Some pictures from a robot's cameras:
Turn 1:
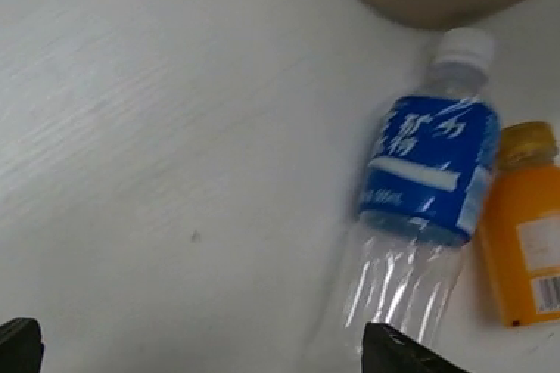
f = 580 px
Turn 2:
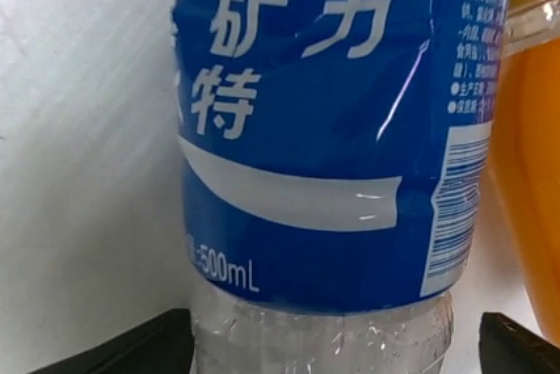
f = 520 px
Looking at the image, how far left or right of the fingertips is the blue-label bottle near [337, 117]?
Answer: 0.003 m to the right
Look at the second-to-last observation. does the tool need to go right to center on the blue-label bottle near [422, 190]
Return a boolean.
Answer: true
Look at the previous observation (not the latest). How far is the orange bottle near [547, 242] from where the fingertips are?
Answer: about 0.247 m
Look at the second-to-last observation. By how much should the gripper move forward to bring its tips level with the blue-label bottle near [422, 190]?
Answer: about 0.137 m
